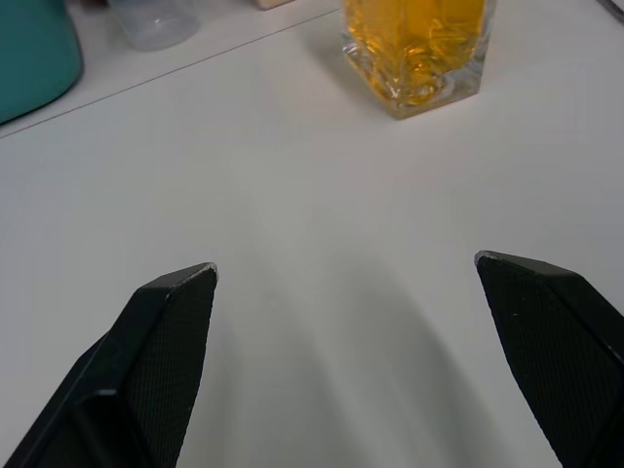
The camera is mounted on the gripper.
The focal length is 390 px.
As for the surface at (197,271) and the surface at (494,446), the farther away is the surface at (494,446).
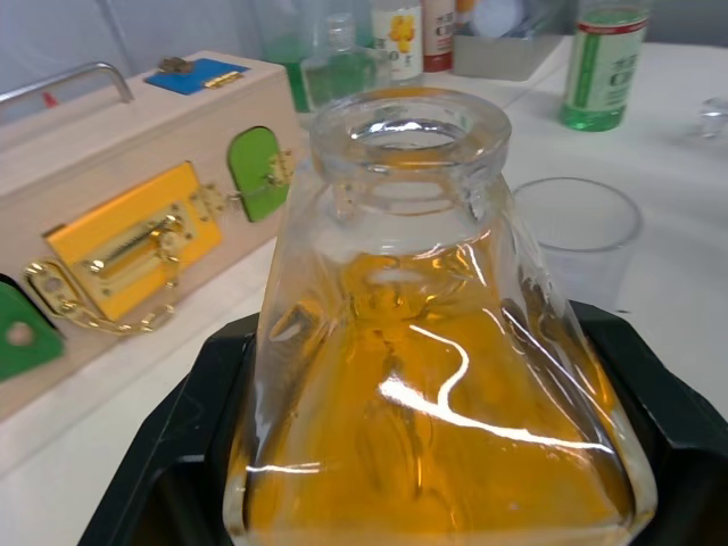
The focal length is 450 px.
As for the surface at (27,381) and the surface at (576,134), the farther away is the surface at (576,134).
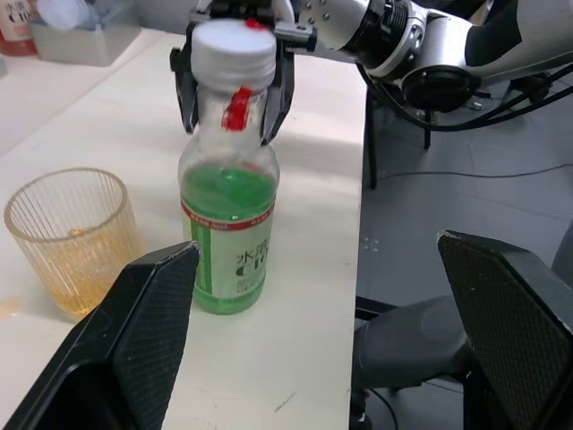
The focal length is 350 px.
As for the surface at (125,192) and the surface at (303,296), the farther away is the surface at (303,296).
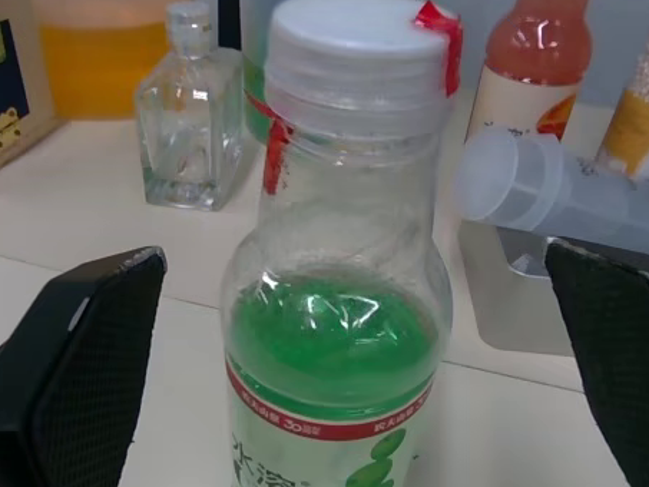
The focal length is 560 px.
As for the surface at (489,341) and the surface at (204,25), the farther away is the surface at (204,25).
